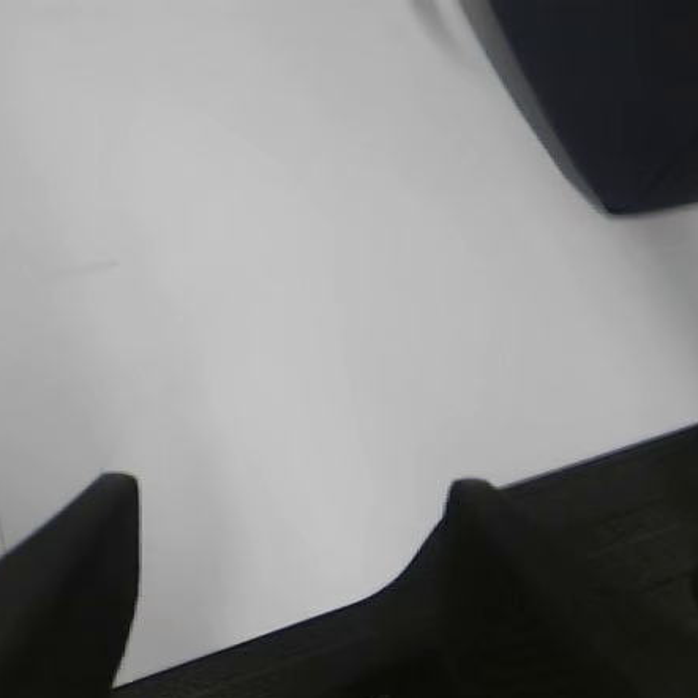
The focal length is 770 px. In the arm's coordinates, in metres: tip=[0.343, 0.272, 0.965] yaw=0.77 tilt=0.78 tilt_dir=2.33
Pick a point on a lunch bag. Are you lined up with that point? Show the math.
Lunch bag: at (640, 87)
Going straight down, the gripper lands at: (284, 656)
Error right in the picture ≈ 0.169 m
Error up in the picture ≈ 0.257 m
Picture right, in the arm's axes = (cos(yaw), sin(yaw)) = (cos(0.77), sin(0.77)) = (0.718, 0.696)
Picture up, in the arm's axes = (-sin(yaw), cos(yaw)) = (-0.696, 0.718)
Move = error right × picture right + error up × picture up = 0.169 × (0.718, 0.696) + 0.257 × (-0.696, 0.718) = (-0.058, 0.302) m
Goal = tip + move = (0.343, 0.272) + (-0.058, 0.302) = (0.285, 0.574) m
Length of the move = √((-0.058)² + 0.302²) = 0.308 m
Lined up (within 0.02 m)? 0.308 ≥ 0.02, so no
